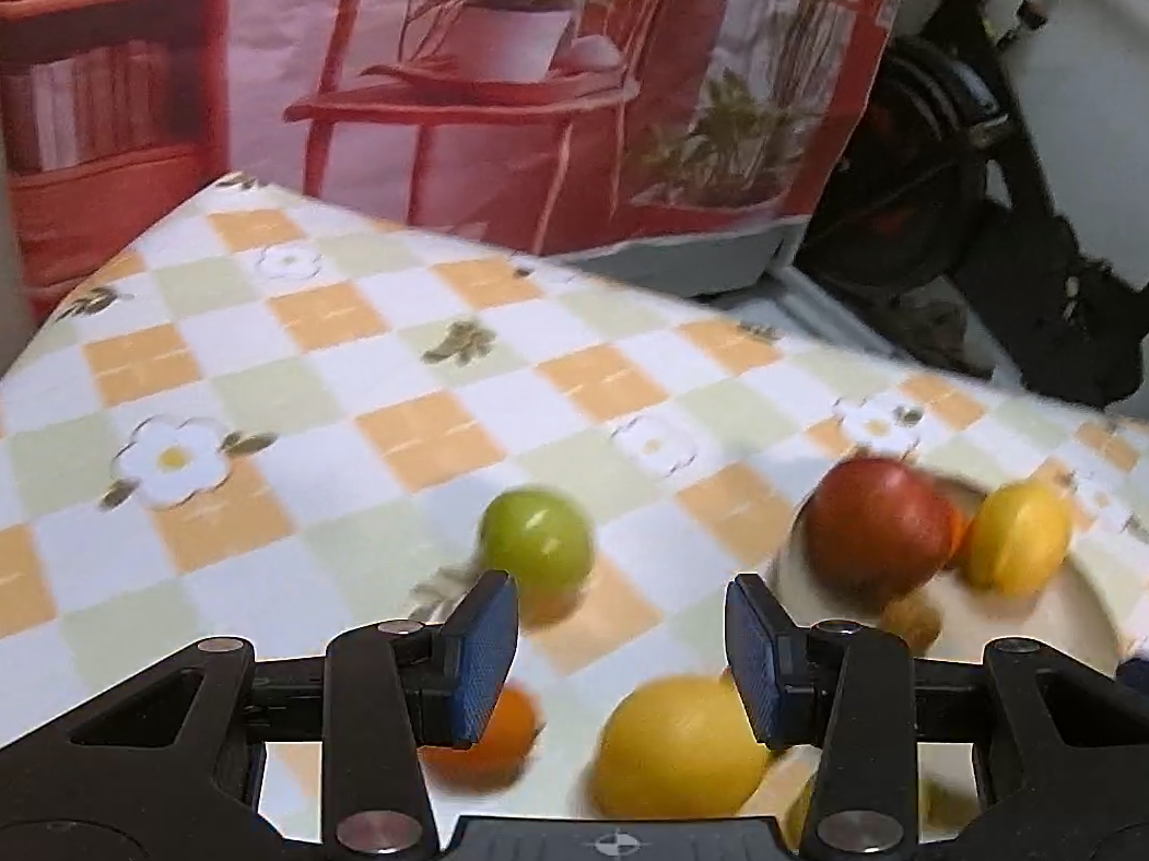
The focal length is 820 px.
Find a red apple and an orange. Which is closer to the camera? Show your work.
Red apple: pixel (881, 526), depth ≈ 34.5 cm
Orange: pixel (511, 747), depth ≈ 25.7 cm
Compare the depths: 25.7 < 34.5
Closer: orange
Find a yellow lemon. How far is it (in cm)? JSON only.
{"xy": [1020, 535], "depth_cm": 36.6}
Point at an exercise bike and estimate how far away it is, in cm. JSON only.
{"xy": [905, 214], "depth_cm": 138.9}
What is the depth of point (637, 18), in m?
0.91
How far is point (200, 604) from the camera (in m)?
0.28
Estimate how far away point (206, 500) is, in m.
0.32
